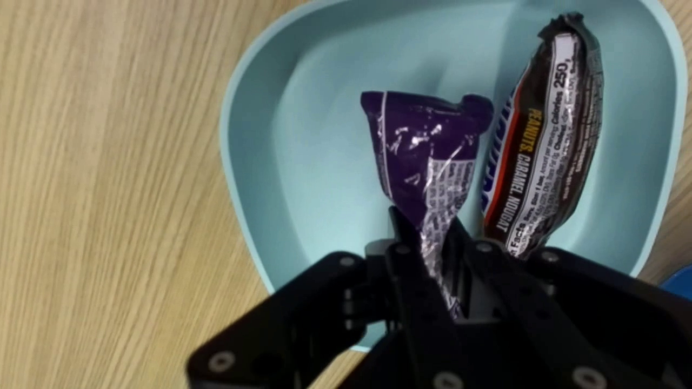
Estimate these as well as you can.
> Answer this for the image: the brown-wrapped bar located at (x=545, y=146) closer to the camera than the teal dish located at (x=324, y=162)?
yes
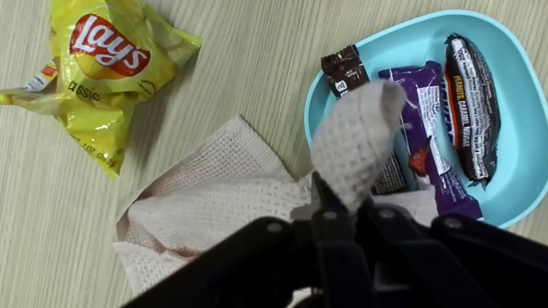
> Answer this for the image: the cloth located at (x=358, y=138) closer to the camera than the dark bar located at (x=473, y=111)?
yes
